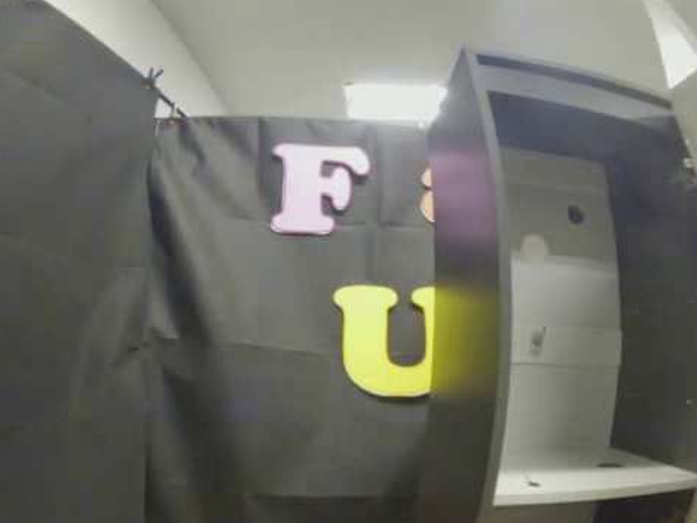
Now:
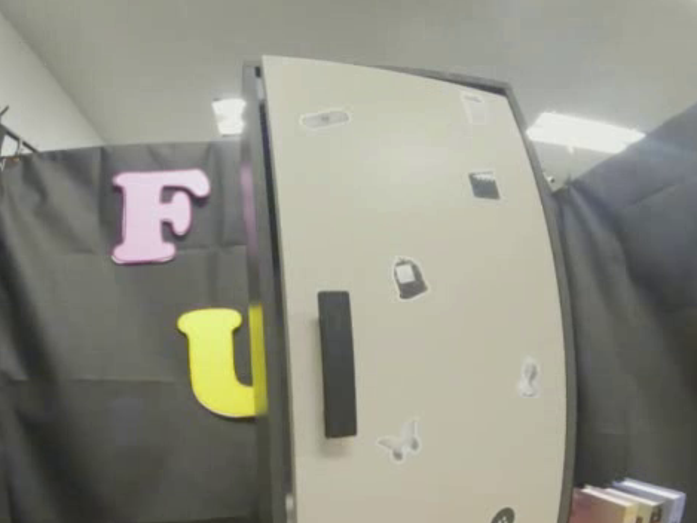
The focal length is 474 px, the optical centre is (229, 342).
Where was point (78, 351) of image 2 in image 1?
[235, 316]
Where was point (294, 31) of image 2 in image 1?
[431, 22]
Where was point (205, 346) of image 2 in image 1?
[360, 323]
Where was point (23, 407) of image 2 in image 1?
[170, 367]
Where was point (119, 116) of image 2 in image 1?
[251, 94]
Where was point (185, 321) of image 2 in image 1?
[340, 296]
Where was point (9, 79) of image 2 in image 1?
[151, 47]
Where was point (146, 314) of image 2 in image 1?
[303, 285]
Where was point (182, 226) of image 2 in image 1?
[341, 201]
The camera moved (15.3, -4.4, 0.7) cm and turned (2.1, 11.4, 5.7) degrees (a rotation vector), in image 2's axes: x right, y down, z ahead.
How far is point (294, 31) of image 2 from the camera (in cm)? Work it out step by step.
Match in image 1: (431, 22)
Lens distortion: too large to triangulate
Depth ≈ 210.6 cm
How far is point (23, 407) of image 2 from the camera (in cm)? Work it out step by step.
Match in image 1: (170, 367)
Lens distortion: too large to triangulate
Depth ≈ 105.5 cm
